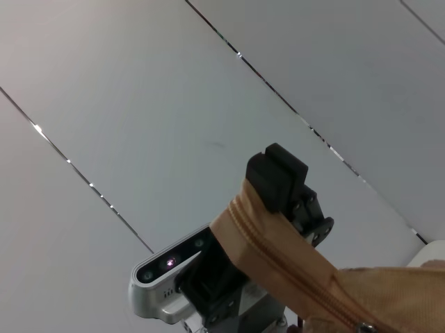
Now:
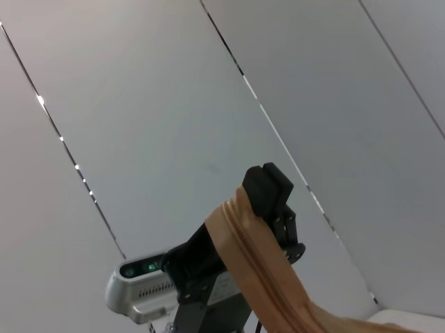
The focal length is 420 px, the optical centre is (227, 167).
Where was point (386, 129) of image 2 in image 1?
[384, 55]
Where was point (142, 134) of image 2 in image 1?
[139, 129]
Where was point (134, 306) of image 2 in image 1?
[162, 308]
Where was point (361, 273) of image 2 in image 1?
[397, 211]
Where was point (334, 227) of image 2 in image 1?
[359, 172]
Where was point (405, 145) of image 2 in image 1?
[409, 66]
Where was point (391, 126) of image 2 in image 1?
[390, 50]
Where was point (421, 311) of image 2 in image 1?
out of view
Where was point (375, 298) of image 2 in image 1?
[417, 234]
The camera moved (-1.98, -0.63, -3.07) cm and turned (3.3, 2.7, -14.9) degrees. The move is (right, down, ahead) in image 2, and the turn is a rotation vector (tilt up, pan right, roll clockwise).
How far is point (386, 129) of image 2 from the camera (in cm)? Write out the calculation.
Same point in image 1: (384, 55)
Lens distortion: small
Without the rotation = (384, 55) rotated by (-3.3, -2.7, 14.9) degrees = (380, 122)
Disparity in y = 122 - 129 = -7 px, too small to triangulate
Depth by eye ≈ 63.4 cm
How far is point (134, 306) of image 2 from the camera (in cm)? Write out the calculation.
Same point in image 1: (162, 308)
Lens distortion: small
Without the rotation = (162, 308) rotated by (-3.3, -2.7, 14.9) degrees = (102, 312)
Disparity in x = 102 - 134 = -32 px
Pixels from centre = 102 - 227 = -125 px
Depth = (focal length × move right - pixels from centre × move ahead) / disparity = (420 × (-1.98) - (-125) × (-3.07)) / (-32) = (-831.6 - 383.75) / (-32) = -1215.35 / (-32) = 38.0 cm
